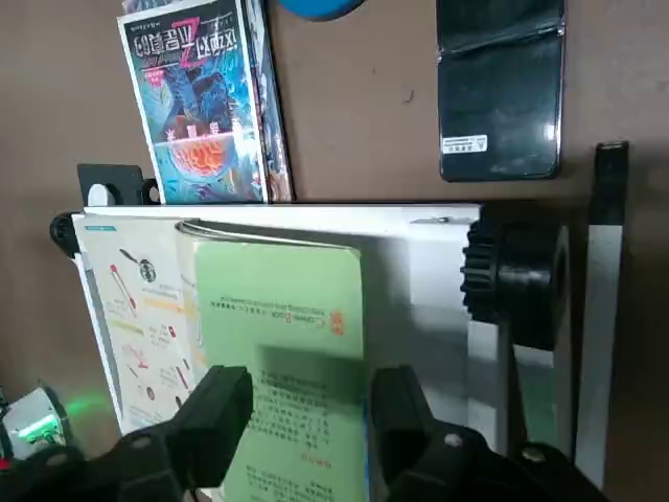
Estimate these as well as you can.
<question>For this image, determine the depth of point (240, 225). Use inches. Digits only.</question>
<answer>10.0</answer>
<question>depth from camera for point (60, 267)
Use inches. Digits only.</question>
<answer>32.4</answer>
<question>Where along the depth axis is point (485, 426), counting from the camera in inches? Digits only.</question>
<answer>6.7</answer>
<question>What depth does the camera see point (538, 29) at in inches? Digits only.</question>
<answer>8.9</answer>
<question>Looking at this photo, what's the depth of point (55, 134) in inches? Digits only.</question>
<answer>27.1</answer>
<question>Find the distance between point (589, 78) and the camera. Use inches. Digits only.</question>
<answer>8.8</answer>
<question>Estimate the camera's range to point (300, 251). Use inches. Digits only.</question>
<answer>6.5</answer>
